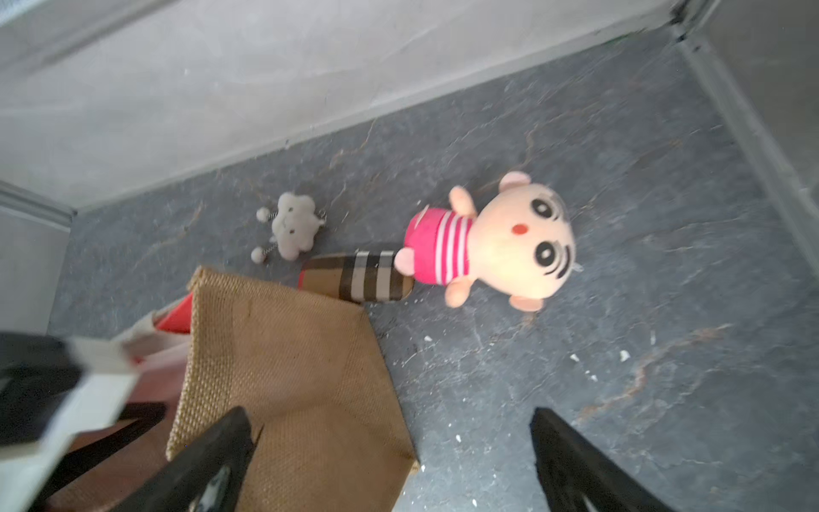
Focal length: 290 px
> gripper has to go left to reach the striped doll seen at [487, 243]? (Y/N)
N
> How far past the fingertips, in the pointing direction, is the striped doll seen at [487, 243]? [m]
approx. 0.201 m
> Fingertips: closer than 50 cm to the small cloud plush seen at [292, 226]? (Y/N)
Y
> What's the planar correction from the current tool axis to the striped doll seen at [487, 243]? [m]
right by 0.089 m / down by 0.030 m
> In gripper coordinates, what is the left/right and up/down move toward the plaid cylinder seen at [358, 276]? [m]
left by 0.050 m / down by 0.095 m
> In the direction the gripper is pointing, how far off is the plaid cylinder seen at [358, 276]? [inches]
approx. 9.9 in
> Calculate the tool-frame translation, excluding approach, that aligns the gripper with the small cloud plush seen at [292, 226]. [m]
left by 0.149 m / down by 0.058 m
